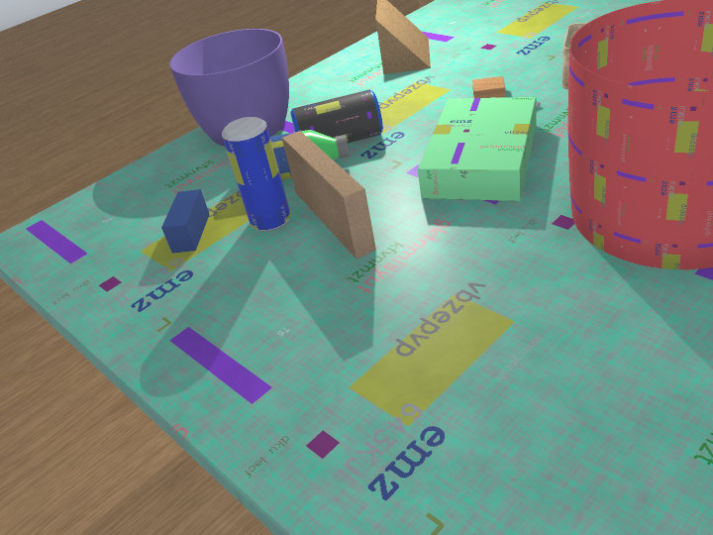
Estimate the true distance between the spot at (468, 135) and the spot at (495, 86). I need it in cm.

Roughly 19 centimetres.

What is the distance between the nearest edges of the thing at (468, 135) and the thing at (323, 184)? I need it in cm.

Roughly 10 centimetres.

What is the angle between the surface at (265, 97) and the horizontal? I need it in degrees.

Roughly 82 deg.

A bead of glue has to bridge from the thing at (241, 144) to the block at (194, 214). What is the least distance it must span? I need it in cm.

Roughly 6 centimetres.

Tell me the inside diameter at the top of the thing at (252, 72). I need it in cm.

Roughly 17 centimetres.

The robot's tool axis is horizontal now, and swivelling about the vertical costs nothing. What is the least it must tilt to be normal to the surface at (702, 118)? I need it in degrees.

Roughly 0 deg.

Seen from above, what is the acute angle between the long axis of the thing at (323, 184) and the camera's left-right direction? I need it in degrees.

Roughly 63 deg.

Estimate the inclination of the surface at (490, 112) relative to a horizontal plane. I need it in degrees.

Roughly 0 deg.

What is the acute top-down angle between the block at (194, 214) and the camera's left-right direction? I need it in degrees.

Roughly 87 deg.

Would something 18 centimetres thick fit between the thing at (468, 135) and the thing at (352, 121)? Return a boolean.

False

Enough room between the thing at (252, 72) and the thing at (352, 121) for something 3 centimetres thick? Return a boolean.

True

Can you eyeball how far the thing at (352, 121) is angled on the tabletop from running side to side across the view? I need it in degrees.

Roughly 12 deg.

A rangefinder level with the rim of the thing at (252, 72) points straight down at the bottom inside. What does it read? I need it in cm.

Roughly 12 centimetres.

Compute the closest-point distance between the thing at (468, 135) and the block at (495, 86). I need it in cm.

Roughly 7 centimetres.

